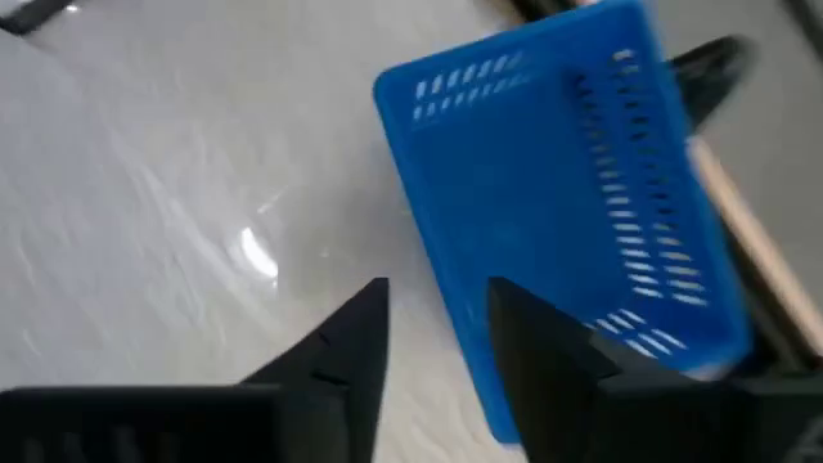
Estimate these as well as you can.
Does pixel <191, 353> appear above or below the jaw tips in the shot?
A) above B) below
B)
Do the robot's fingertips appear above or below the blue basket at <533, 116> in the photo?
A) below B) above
A)
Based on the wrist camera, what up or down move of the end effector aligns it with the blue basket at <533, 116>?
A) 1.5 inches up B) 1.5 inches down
A)
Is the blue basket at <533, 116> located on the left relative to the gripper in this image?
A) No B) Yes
A)
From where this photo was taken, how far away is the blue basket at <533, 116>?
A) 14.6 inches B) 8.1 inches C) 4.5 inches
B)
